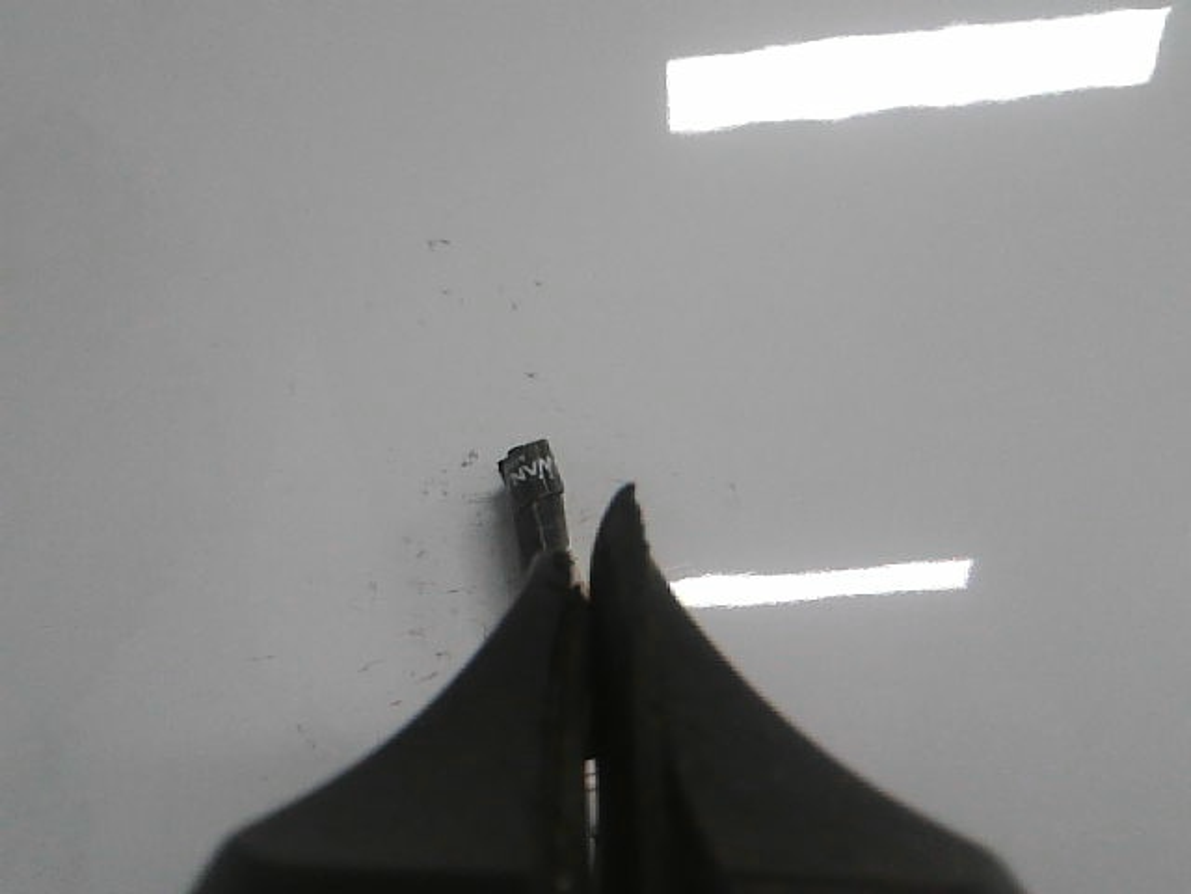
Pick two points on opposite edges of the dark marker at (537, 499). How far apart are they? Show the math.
Physical size ≈ 1.8 cm
Edges: (512, 507), (562, 493)
Apparent size = √((562 − 512)² + (507 − 493)²) = 52 px
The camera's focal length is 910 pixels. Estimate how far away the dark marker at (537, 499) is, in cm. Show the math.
Depth = focal length × physical size ÷ apparent size = 910 × 1.8 ÷ 52 = 31.5 cm
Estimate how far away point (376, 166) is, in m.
0.38
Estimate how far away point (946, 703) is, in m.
0.33
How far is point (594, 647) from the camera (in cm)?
11.5
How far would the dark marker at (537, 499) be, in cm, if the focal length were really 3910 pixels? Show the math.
Depth = focal length × physical size ÷ apparent size = 3910 × 1.8 ÷ 52 = 135.3 cm
